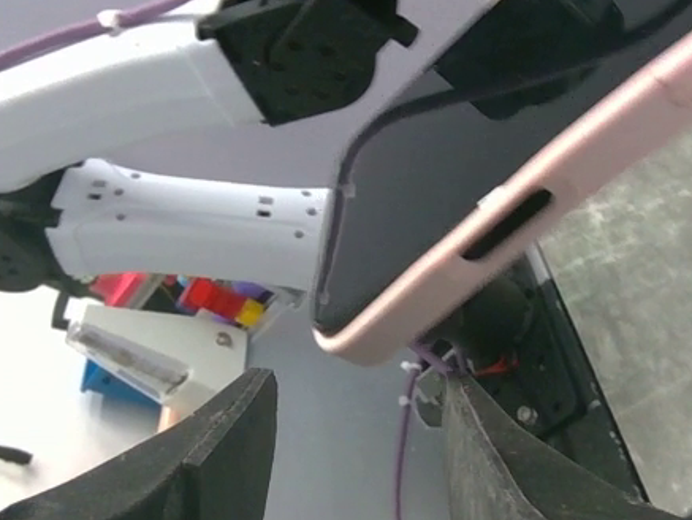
(1) distance from point <252, 460> to point <225, 248>?
Options: 32 cm | 69 cm
Solution: 32 cm
(2) Can you see whether point <485, 443> or point <233, 179> is farther from the camera?
Options: point <233, 179> | point <485, 443>
Solution: point <233, 179>
(3) does the camera sit more than 22 cm from point <274, 210>
Options: No | Yes
Solution: Yes
